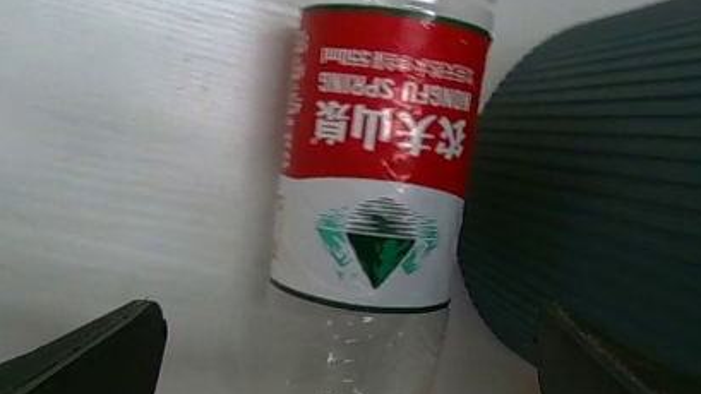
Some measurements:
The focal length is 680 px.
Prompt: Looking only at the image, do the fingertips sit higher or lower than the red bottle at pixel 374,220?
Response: Lower.

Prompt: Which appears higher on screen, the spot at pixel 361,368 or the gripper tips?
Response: The gripper tips.

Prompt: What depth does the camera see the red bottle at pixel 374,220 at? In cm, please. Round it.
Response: 20 cm.

